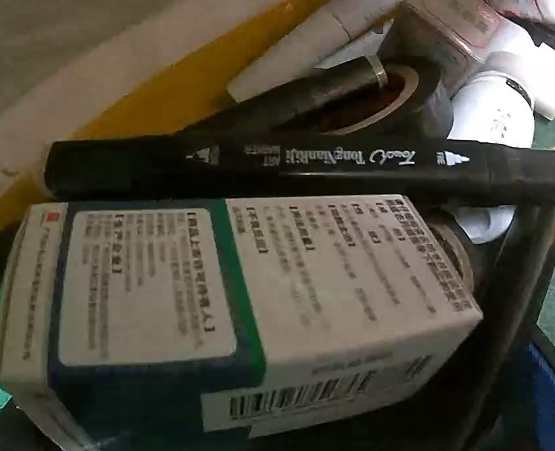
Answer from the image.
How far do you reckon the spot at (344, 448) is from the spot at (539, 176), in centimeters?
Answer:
9.0 cm
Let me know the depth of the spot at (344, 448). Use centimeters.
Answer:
9.9 cm
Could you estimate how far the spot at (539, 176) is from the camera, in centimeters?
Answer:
8.8 cm
